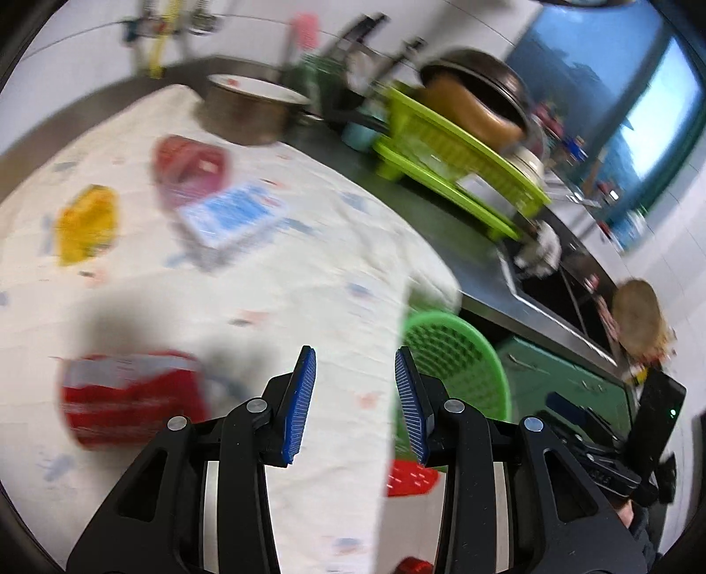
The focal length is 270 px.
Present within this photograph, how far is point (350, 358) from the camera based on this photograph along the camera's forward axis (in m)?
0.252

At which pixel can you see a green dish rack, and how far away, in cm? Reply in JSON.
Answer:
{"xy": [450, 155], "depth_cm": 45.7}

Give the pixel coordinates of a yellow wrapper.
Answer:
(88, 225)

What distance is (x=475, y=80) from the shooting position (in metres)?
0.350

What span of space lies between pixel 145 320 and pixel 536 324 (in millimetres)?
637

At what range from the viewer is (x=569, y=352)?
0.508 meters

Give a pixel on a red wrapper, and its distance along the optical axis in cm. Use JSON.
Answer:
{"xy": [190, 168], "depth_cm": 23.1}

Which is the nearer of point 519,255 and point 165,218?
point 165,218

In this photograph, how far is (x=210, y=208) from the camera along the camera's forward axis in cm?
23.0

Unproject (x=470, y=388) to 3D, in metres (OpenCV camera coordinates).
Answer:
(0.224, 0.203, 0.475)

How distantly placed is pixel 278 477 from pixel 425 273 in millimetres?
325

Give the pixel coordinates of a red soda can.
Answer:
[128,398]

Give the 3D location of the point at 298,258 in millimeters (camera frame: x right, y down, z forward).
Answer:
(-63, -30, 297)

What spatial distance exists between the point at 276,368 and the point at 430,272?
0.881 feet

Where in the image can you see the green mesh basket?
(455,353)

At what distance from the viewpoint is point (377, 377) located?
0.252 metres

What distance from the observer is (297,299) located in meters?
0.267

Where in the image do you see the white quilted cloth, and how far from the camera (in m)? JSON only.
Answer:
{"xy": [265, 287], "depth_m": 0.259}

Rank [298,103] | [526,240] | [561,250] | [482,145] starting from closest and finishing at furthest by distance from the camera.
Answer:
[298,103], [482,145], [526,240], [561,250]

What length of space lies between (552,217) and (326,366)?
3.205 ft

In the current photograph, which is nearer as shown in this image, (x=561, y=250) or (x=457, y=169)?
(x=457, y=169)

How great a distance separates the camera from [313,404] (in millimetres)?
212

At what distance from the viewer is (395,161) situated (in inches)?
18.84
